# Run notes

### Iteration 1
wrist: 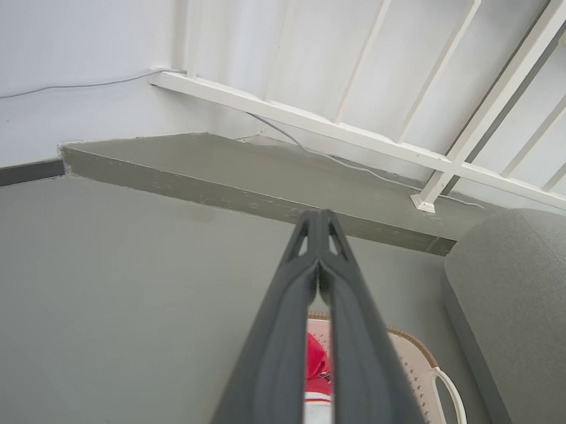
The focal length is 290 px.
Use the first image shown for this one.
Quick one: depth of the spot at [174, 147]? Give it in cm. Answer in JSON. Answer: {"result_cm": 80.5}

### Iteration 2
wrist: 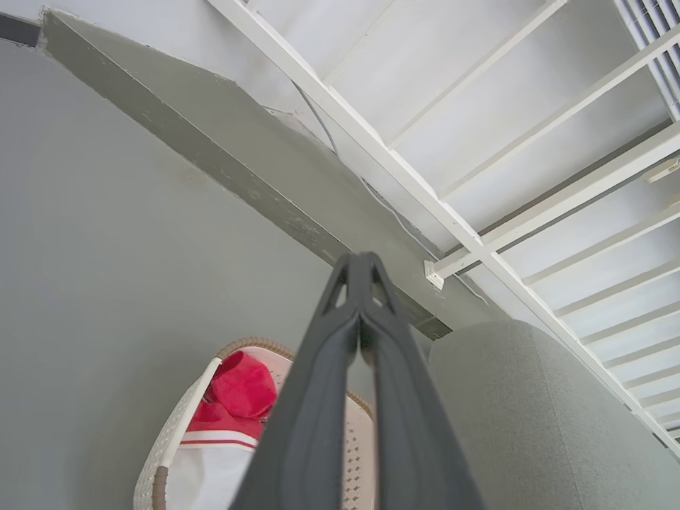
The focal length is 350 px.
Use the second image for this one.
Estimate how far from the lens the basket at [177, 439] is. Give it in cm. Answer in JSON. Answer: {"result_cm": 31.8}
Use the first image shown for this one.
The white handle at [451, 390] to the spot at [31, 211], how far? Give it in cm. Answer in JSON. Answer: {"result_cm": 83.9}
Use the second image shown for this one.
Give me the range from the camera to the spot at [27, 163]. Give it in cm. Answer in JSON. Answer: {"result_cm": 48.3}
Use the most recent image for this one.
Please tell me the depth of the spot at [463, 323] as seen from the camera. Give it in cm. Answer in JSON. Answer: {"result_cm": 102.4}
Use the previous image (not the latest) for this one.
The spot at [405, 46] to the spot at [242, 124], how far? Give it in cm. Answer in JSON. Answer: {"result_cm": 58.0}
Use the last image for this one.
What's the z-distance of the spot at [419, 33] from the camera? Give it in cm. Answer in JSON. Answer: {"result_cm": 82.4}
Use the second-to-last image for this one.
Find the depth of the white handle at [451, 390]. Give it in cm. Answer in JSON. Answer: {"result_cm": 39.6}
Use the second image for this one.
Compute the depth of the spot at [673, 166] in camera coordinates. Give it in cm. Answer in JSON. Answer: {"result_cm": 77.0}
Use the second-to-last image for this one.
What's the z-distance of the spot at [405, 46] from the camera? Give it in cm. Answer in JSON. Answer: {"result_cm": 85.1}
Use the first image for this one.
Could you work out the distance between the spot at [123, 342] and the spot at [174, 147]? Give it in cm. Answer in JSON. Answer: {"result_cm": 50.3}
